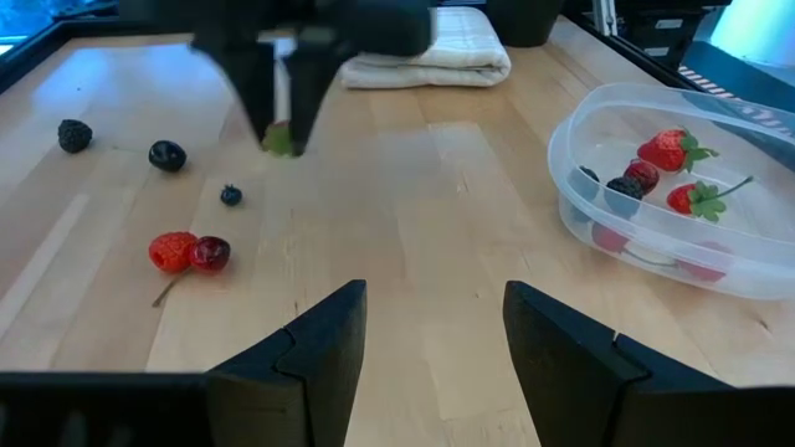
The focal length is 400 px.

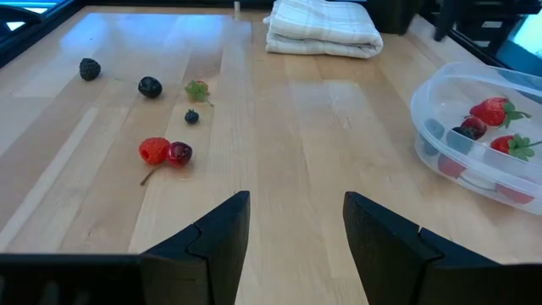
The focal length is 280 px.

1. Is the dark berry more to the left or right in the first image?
left
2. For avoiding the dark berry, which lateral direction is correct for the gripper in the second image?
right
